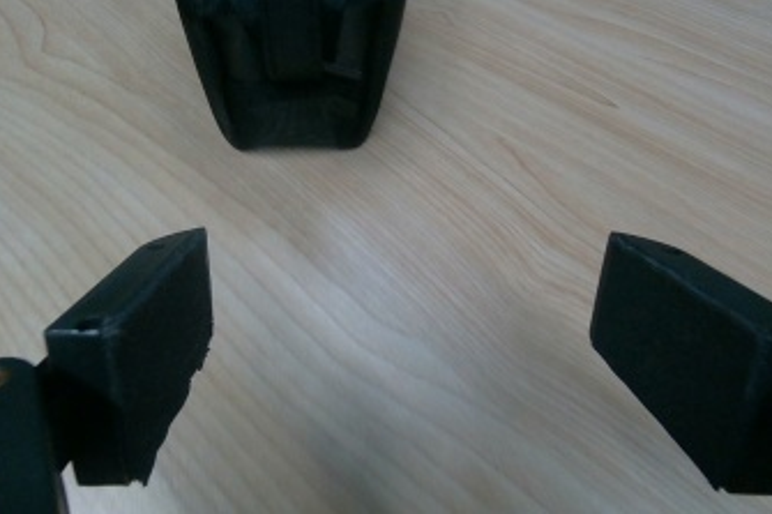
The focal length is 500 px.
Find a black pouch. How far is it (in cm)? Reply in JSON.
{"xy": [289, 21], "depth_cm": 15.9}
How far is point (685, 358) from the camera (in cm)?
7.6
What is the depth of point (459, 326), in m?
0.158
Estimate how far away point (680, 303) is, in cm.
7.6
